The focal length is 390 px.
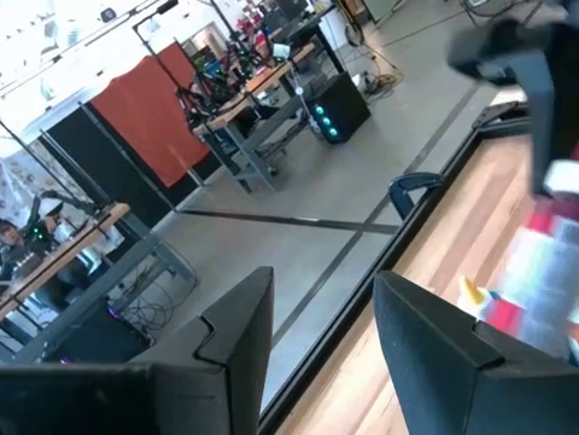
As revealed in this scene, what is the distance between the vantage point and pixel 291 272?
96.64 inches

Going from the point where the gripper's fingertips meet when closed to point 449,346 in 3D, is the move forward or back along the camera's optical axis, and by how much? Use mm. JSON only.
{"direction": "back", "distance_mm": 43}

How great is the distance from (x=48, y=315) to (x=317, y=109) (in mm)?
2704

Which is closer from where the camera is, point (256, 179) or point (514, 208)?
point (514, 208)

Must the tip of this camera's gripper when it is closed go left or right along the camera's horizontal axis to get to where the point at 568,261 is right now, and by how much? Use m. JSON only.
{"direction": "right", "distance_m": 0.114}

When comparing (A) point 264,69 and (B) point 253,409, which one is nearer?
(B) point 253,409

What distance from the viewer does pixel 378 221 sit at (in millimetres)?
2315

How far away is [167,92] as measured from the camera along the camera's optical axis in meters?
4.470

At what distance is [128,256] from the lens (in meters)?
2.966

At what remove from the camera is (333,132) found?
143.33 inches

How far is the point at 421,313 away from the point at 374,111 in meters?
3.999

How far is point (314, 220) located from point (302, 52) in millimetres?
1850

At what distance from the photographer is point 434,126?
2851 mm

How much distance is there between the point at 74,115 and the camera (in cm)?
420.4

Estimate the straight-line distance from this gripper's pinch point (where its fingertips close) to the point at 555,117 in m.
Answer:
0.165

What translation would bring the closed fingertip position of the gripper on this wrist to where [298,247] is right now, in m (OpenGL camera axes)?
(0.050, -0.179, -2.535)

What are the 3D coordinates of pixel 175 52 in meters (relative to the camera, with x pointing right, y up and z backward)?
(-1.237, 1.789, -4.255)

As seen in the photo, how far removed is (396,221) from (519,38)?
205.6cm

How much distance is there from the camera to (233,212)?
402.8cm

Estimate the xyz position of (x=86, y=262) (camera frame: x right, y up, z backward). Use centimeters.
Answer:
(-158.4, -35.2, -305.0)

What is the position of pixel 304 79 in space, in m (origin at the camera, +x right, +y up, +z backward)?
(0.146, 1.338, -3.789)

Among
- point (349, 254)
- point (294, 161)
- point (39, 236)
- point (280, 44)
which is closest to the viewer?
point (349, 254)

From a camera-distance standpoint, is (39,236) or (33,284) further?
(39,236)

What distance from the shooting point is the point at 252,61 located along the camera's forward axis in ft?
12.396

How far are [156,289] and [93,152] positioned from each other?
1.928m

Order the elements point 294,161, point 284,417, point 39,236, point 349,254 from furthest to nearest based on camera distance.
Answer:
point 294,161, point 39,236, point 349,254, point 284,417

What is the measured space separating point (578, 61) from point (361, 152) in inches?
123.66
